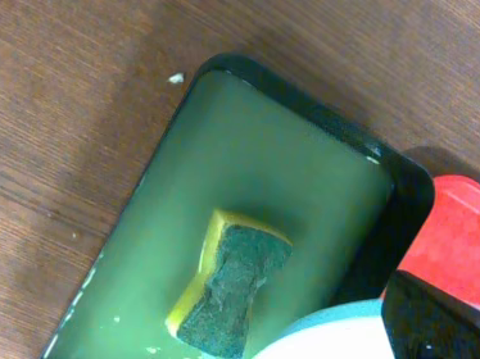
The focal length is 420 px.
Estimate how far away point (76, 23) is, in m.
0.269
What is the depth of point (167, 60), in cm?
28.2
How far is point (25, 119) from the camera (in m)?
0.271
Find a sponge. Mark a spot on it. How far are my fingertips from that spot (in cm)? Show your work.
Where the fingertips would meet: pixel (178, 296), depth ~ 9.5 cm
Sponge: pixel (248, 250), depth ~ 27.9 cm
Forward = object depth - fingertip depth = 27.9 - 9.5 = 18.4 cm
Right of the fingertips ~ 4.5 cm
Down from the fingertips ~ 3.4 cm
Distance = sqrt(forward**2 + right**2 + down**2) = sqrt(18.4**2 + 4.5**2 + 3.4**2) = 19.2 cm
